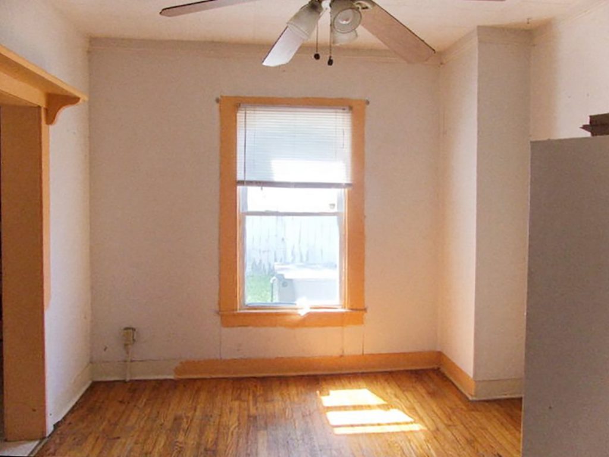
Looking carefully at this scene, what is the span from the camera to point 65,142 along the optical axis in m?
3.11

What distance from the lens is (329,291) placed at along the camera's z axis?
3877 mm

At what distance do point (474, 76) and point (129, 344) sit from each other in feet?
10.3

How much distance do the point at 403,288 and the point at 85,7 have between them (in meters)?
2.97

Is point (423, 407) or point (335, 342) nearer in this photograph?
point (423, 407)

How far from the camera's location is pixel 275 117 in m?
3.69

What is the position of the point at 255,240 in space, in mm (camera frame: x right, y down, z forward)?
(-383, 90, 3770)

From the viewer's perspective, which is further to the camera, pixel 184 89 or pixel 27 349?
pixel 184 89

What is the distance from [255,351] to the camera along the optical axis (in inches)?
149

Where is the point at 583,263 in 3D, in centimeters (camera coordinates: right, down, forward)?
(81, 10, 140)

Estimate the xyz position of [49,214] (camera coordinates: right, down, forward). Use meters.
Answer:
(-1.48, -0.08, 2.80)

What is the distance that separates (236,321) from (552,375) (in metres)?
2.60

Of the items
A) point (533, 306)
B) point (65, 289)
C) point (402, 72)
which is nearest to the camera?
point (533, 306)

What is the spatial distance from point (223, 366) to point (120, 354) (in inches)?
30.6

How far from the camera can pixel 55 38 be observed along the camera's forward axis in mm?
2955

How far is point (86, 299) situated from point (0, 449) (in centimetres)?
116

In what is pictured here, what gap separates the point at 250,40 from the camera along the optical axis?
355 cm

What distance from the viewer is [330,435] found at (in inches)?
112

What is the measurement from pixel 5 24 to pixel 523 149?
3168 millimetres

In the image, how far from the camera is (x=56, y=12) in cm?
297

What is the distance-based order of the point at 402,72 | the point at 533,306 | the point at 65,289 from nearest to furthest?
the point at 533,306, the point at 65,289, the point at 402,72

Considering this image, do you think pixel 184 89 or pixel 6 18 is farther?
pixel 184 89

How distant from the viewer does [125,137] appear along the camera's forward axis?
11.8 ft
